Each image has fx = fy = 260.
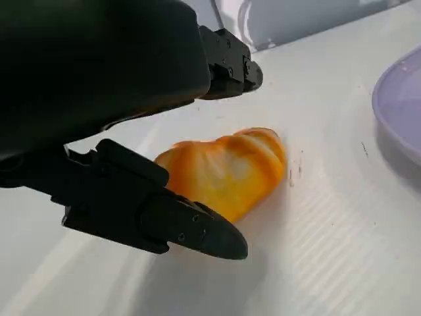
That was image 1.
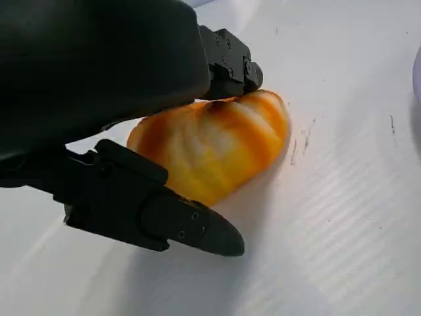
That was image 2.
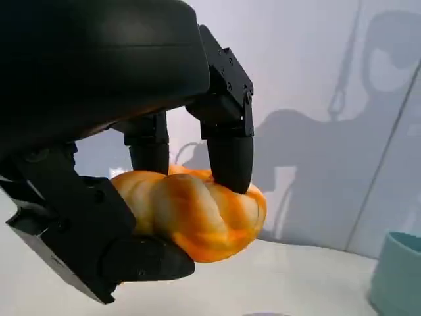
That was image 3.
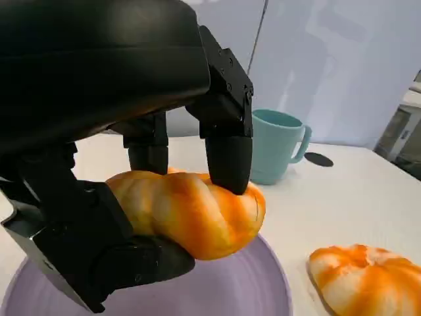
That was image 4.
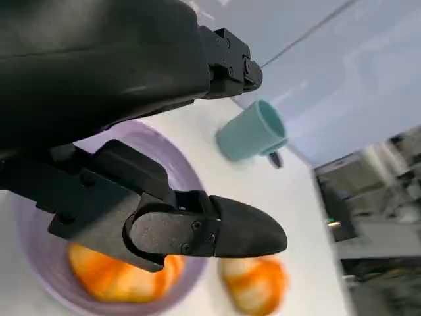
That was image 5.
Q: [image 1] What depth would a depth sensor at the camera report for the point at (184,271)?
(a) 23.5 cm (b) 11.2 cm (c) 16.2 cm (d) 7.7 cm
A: c
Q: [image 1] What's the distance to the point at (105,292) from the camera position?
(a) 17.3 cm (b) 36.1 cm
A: a
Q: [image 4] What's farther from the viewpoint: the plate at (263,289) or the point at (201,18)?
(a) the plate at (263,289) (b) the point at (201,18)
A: b
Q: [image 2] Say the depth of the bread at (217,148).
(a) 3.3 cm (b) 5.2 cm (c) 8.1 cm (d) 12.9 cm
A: d
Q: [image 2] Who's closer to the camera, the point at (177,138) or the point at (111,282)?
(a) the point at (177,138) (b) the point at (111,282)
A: a
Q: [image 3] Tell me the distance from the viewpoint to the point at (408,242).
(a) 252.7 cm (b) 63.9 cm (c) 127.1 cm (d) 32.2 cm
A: d
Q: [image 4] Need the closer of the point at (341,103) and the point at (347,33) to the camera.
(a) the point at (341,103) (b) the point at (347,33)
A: b
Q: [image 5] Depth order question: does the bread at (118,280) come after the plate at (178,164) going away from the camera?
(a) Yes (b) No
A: b
